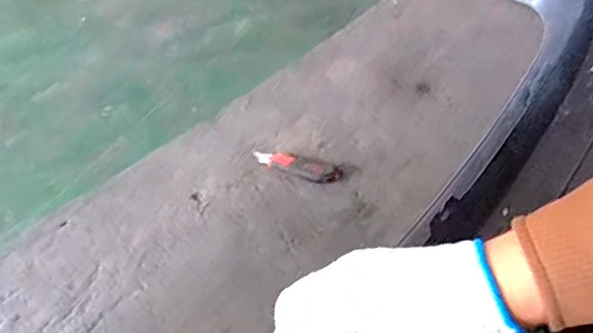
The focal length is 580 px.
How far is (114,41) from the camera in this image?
4.274 ft

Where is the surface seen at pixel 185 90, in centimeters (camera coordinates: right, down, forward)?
(-22.8, -15.6, 118.2)

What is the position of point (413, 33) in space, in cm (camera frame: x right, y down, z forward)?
(26.1, -29.6, 128.2)

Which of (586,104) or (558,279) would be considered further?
(586,104)

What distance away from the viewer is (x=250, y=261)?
0.894 meters

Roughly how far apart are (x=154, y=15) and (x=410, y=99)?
66.2 cm

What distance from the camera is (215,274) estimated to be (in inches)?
34.93

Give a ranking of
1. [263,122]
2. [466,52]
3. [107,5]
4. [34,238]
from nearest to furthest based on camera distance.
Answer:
[34,238], [263,122], [466,52], [107,5]

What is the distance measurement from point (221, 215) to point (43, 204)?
0.320 m

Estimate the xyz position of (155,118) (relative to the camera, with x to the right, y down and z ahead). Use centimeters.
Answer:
(-27.7, -9.5, 112.8)

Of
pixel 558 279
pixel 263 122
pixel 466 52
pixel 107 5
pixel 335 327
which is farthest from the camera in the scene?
pixel 107 5

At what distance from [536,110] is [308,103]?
0.424 m

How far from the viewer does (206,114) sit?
1.127m

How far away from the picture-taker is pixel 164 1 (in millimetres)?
1403

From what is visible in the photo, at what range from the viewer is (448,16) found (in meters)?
1.286

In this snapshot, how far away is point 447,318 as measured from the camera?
297mm

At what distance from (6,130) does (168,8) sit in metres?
0.480

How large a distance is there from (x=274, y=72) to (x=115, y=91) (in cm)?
33.1

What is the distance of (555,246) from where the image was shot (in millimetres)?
289

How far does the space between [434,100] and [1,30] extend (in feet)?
3.197

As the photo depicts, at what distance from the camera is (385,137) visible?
104.5cm

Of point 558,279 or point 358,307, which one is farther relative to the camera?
point 358,307
